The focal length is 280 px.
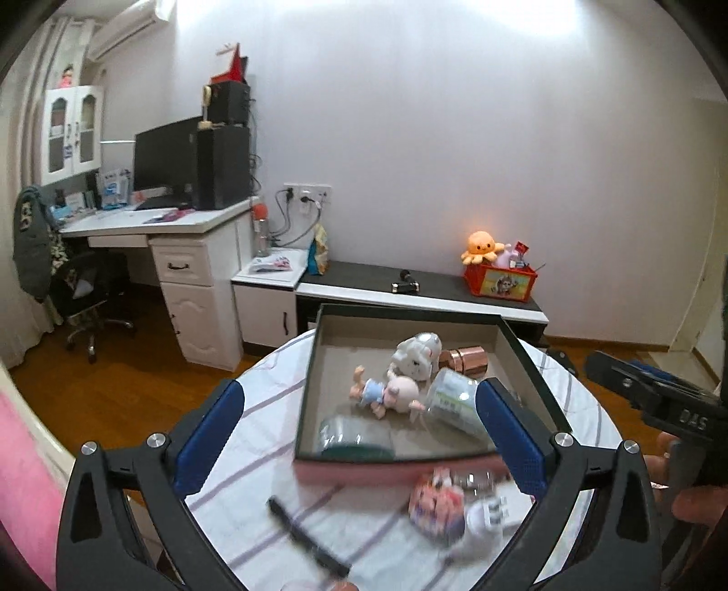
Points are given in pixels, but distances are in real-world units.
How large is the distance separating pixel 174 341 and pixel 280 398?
142.8 cm

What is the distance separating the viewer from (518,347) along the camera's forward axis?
0.338 meters

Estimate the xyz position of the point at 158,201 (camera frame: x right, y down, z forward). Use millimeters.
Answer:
(-1102, -543, 1194)

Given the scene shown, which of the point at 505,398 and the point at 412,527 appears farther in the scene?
the point at 412,527

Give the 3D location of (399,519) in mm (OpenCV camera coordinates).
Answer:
(37, 195, 190)

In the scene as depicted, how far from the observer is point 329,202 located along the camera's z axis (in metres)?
1.325

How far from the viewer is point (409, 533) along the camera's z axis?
177 mm

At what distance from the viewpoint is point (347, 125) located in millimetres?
1133

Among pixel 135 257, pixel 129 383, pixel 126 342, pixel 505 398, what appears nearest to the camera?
pixel 505 398

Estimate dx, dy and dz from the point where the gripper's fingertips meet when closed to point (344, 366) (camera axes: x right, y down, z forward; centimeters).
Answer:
(-1.7, 5.4, 23.1)

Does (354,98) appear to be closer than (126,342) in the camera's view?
Yes

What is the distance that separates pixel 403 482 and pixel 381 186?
127.0 cm

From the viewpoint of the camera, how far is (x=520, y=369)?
326 millimetres

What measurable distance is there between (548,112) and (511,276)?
3.023 ft

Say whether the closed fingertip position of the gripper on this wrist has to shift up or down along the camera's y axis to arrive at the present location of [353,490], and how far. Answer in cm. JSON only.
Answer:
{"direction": "down", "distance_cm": 14.2}

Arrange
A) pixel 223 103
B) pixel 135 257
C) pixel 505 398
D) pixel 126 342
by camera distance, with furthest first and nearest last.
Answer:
pixel 135 257
pixel 126 342
pixel 223 103
pixel 505 398

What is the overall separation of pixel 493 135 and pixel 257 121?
45.91 inches

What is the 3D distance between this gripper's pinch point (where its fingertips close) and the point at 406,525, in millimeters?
178

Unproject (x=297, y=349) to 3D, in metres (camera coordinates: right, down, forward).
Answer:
(-0.084, 0.070, 0.385)

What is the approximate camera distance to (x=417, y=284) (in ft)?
3.977

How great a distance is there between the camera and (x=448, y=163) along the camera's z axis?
3.858 feet

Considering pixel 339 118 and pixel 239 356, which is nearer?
pixel 339 118

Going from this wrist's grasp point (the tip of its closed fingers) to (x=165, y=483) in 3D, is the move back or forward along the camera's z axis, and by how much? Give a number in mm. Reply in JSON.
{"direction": "back", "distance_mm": 86}

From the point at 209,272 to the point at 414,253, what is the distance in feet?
3.193

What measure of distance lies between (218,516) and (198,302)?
3.425ft

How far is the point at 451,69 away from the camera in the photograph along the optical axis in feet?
3.072

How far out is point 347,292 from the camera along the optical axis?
117.5 centimetres
